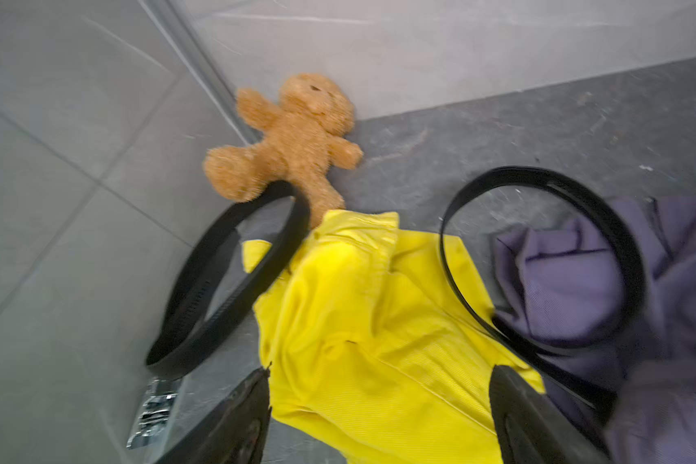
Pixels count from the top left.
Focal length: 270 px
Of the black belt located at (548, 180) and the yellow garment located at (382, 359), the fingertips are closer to the yellow garment.
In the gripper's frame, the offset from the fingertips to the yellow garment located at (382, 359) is 0.002 m to the right, 0.134 m down and 0.123 m forward.
